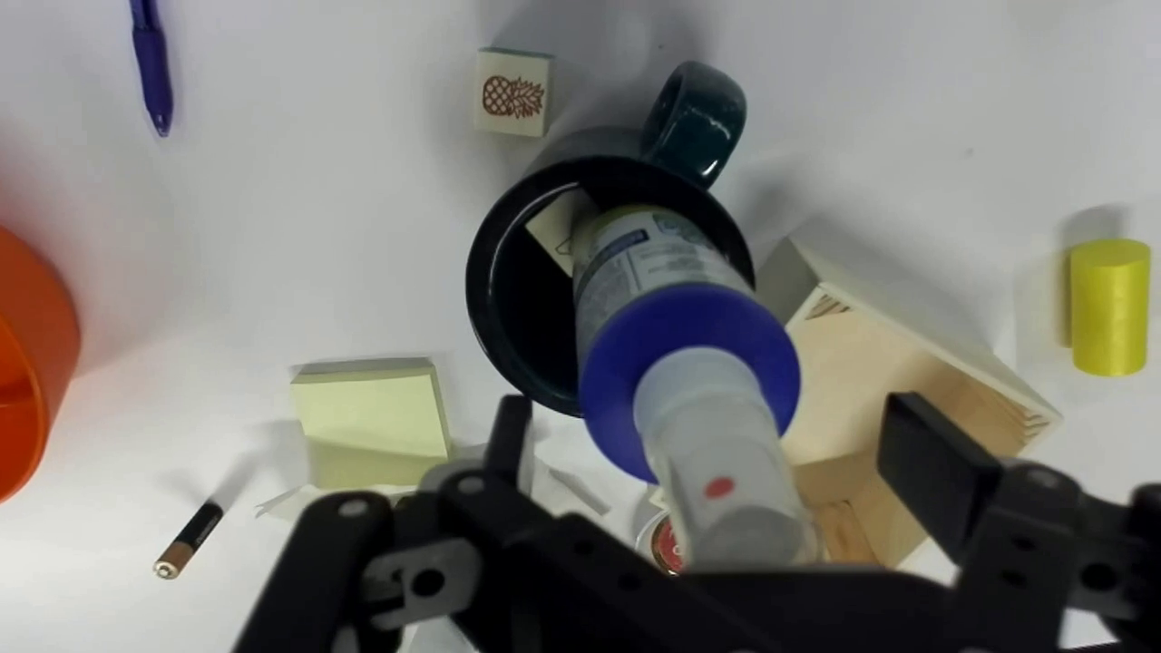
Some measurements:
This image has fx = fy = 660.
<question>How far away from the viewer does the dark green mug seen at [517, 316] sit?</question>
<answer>26.2 cm</answer>
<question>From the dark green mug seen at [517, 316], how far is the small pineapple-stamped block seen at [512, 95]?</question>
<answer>9.1 cm</answer>
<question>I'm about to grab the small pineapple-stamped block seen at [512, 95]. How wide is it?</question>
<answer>3.1 cm</answer>
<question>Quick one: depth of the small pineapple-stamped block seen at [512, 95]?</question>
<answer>27.0 cm</answer>
